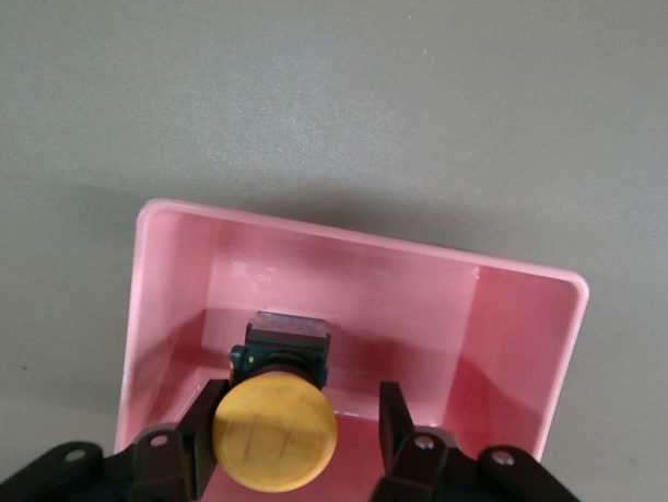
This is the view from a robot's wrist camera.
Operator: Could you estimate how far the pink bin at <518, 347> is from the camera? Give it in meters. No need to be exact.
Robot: about 0.17 m
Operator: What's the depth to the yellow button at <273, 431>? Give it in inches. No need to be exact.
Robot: about 5 in
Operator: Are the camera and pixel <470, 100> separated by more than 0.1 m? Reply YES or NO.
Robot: YES
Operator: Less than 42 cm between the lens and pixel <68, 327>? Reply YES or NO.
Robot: YES
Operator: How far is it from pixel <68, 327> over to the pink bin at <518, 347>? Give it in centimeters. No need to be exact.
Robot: about 20 cm
